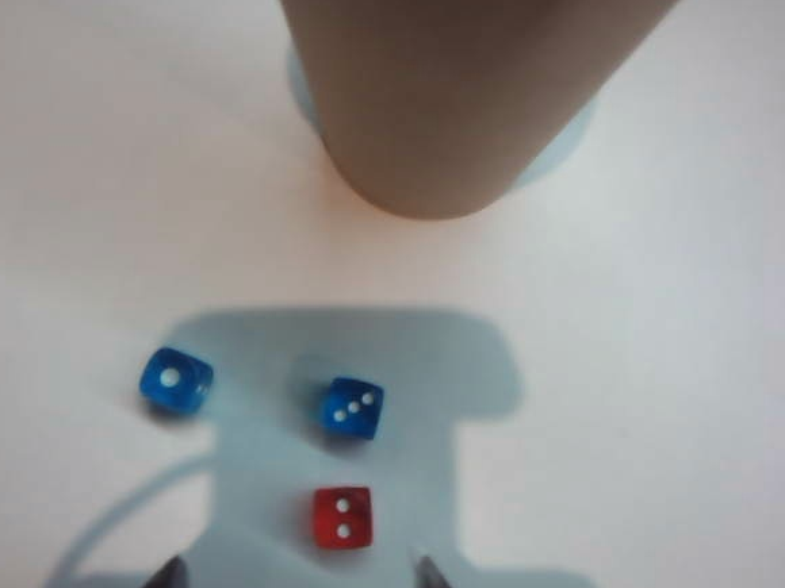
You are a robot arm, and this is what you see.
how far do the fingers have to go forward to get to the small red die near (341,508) 2.5 centimeters.
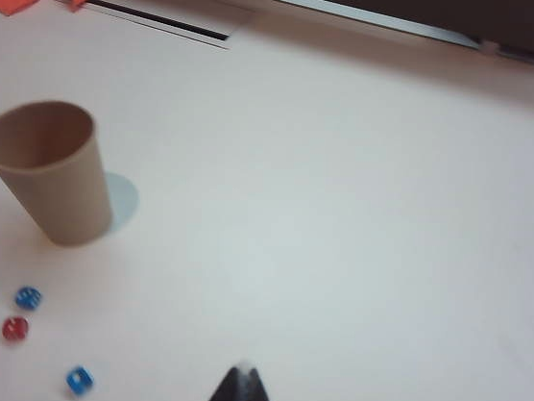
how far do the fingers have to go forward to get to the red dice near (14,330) 13.8 centimeters.
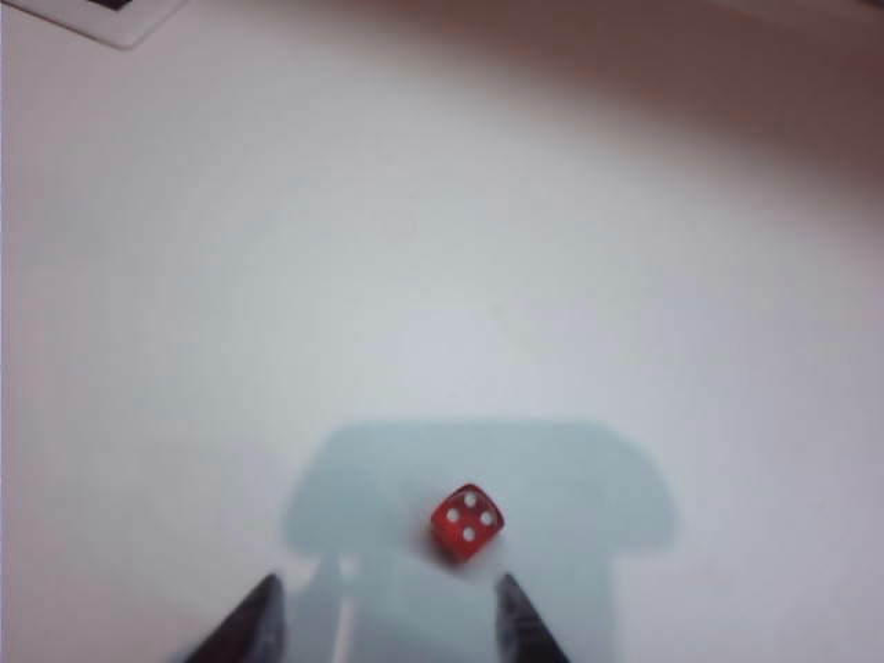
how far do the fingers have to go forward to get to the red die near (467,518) 3.0 centimeters.
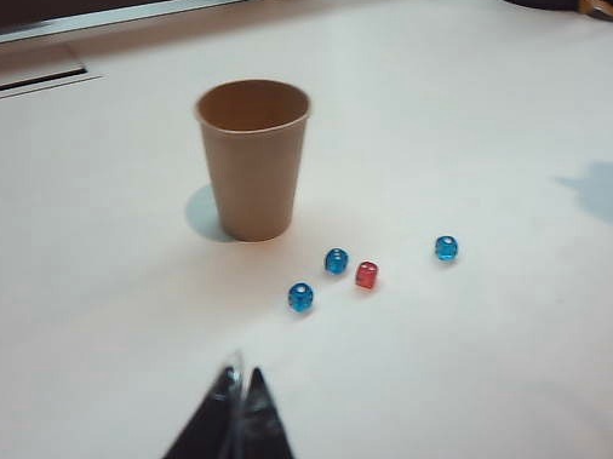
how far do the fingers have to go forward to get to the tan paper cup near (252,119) 29.4 centimeters.
